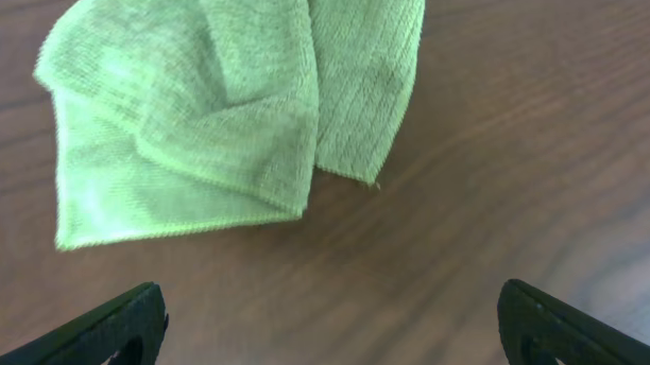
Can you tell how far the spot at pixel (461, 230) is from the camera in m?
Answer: 0.188 metres
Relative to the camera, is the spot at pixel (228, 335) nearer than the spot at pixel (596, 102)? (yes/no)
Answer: yes
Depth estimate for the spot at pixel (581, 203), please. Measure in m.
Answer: 0.197 metres
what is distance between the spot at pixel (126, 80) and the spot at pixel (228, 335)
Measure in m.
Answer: 0.144 metres
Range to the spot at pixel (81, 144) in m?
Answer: 0.184 metres
